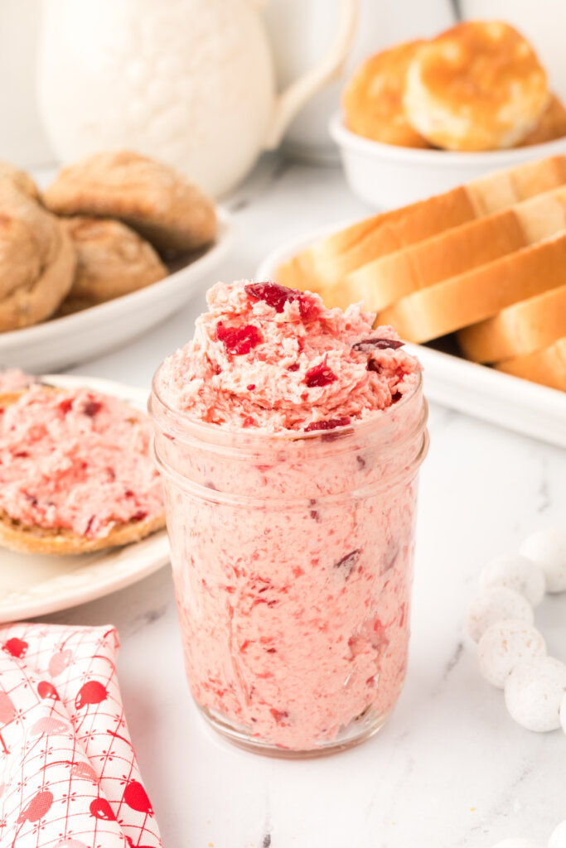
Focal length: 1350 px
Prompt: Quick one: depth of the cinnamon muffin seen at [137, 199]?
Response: 67.2 centimetres.

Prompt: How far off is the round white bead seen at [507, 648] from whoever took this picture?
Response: 43.4 centimetres.

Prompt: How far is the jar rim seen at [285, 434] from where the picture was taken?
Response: 36.2 centimetres.

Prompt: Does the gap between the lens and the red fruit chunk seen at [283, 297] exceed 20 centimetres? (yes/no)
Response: Yes.

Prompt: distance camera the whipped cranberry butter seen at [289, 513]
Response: 37.4 centimetres.

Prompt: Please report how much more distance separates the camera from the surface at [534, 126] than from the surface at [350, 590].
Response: 40.5 centimetres.

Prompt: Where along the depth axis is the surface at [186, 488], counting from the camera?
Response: 38.7 centimetres.

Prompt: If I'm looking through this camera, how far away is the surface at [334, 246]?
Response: 63.9 centimetres.

